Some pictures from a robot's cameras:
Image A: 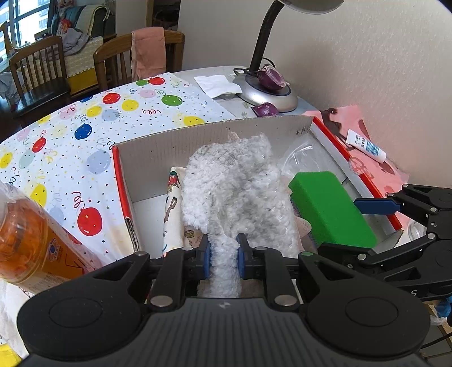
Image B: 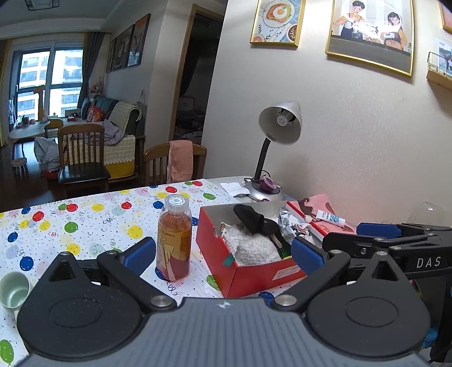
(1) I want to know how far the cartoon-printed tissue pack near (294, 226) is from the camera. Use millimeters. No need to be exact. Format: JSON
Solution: {"estimate_mm": 483}
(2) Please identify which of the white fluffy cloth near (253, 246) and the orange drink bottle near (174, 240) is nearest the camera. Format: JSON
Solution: {"estimate": "orange drink bottle"}
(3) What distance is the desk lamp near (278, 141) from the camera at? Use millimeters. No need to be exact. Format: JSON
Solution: {"estimate_mm": 683}
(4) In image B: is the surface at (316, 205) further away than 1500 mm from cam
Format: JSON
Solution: {"estimate": false}
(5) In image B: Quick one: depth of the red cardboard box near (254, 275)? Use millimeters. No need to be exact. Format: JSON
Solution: {"estimate_mm": 379}
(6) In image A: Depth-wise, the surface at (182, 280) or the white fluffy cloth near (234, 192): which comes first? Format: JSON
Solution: {"estimate": "surface at (182, 280)"}
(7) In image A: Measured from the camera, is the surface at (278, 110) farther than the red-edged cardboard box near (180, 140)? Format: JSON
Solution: {"estimate": true}
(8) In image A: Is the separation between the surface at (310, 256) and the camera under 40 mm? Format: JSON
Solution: {"estimate": false}
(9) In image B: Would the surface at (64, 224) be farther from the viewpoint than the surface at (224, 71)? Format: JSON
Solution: {"estimate": false}
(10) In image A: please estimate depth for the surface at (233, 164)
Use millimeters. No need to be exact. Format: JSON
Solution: {"estimate_mm": 151}
